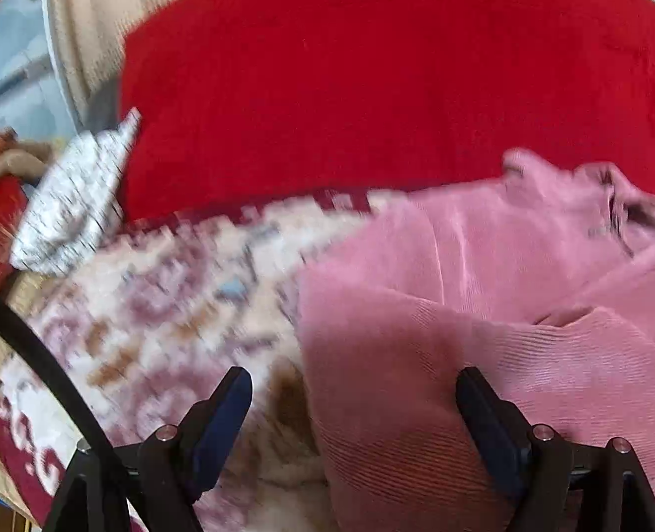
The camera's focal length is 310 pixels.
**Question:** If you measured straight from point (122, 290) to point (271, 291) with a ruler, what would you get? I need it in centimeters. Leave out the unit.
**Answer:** 21.9

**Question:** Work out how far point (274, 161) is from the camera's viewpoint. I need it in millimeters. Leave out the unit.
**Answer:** 403

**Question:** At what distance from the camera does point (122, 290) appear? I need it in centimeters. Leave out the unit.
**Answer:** 30.1

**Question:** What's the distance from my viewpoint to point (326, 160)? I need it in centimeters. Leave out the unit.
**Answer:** 38.6

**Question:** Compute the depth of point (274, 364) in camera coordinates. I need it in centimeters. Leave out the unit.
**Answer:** 17.4

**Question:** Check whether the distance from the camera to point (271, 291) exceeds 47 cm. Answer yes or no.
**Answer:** No

